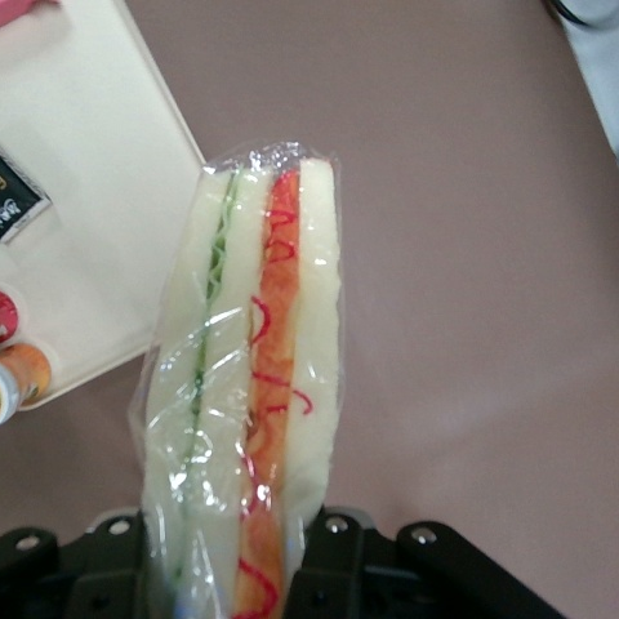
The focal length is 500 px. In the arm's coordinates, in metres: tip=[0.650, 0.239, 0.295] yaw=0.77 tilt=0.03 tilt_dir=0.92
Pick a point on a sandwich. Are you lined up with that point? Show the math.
Sandwich: pixel (244, 413)
Where the gripper would land: (242, 480)
Gap right in the picture ≈ 0.002 m
Gap up in the picture ≈ 0.034 m
Picture right, in the arm's axes = (cos(yaw), sin(yaw)) = (cos(0.77), sin(0.77)) = (0.718, 0.696)
Picture up, in the arm's axes = (-sin(yaw), cos(yaw)) = (-0.696, 0.718)
Move = gap right · picture right + gap up · picture up = 0.002 · (0.718, 0.696) + 0.034 · (-0.696, 0.718) = (-0.022, 0.026) m
New position = tip + move = (0.650, 0.239) + (-0.022, 0.026) = (0.628, 0.265) m
Length of the move = √((-0.022)² + 0.026²) = 0.034 m
Lined up (within 0.02 m)? 0.034 ≥ 0.02, so no
